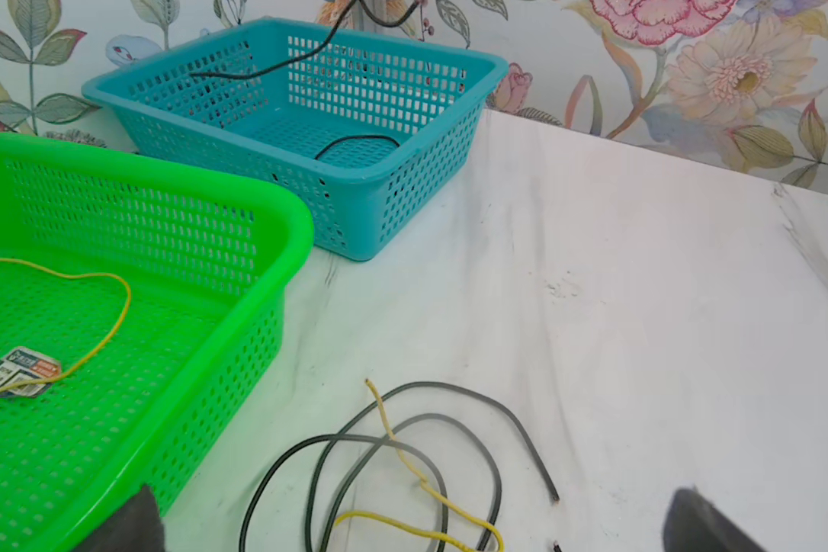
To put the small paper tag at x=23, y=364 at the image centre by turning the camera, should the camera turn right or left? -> left
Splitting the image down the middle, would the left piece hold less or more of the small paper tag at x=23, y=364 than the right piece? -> more
